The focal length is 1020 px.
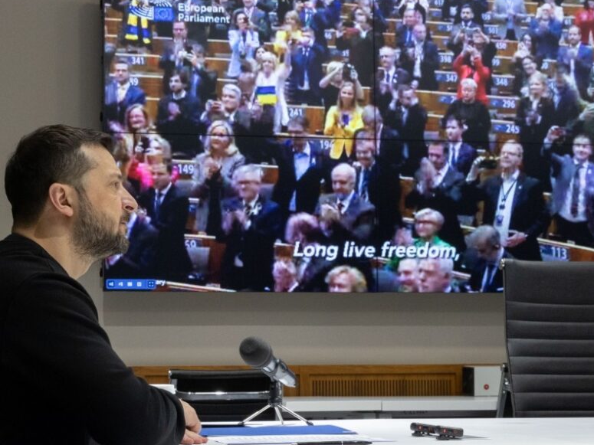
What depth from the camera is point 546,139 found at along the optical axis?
16.9 feet

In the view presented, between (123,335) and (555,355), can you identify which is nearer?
(555,355)

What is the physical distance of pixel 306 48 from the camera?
497 centimetres

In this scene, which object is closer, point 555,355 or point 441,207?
point 555,355

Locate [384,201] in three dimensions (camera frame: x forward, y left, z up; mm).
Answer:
(4992, -425, 104)

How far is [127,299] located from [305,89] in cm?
134

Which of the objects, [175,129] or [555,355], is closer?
[555,355]

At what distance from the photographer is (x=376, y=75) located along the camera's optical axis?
503 centimetres

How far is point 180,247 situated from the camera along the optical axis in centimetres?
482

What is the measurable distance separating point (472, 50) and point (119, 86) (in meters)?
1.75

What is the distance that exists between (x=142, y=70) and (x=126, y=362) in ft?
4.58

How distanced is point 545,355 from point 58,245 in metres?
2.13

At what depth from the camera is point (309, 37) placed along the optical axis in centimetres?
498

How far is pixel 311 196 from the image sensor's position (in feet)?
16.2

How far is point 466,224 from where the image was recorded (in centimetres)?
504

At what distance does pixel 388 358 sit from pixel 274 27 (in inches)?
68.1

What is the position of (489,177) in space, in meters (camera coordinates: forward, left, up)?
(5.08, -0.95, 0.22)

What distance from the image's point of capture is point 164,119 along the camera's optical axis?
4.83 metres

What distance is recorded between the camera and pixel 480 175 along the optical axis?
16.6 feet

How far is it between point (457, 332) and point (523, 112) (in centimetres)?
115

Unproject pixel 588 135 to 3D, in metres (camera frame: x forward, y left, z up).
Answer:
(5.16, -1.46, 0.43)
